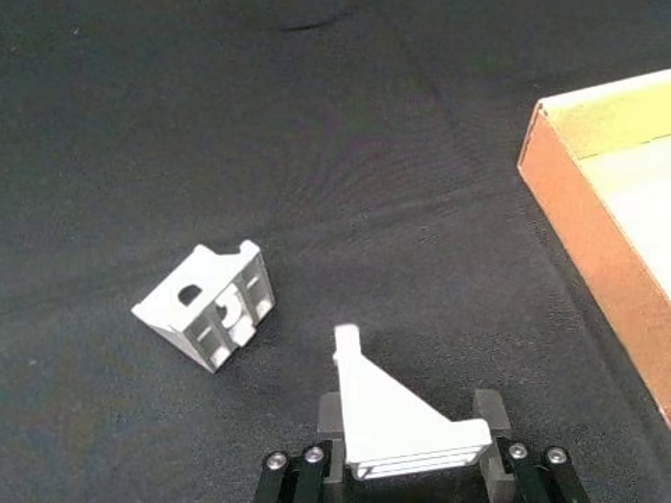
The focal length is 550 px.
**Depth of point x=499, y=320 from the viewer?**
204 millimeters

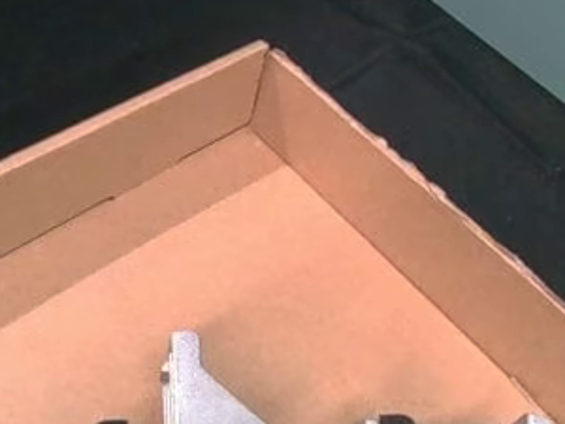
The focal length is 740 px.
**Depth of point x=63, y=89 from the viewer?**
283 millimeters

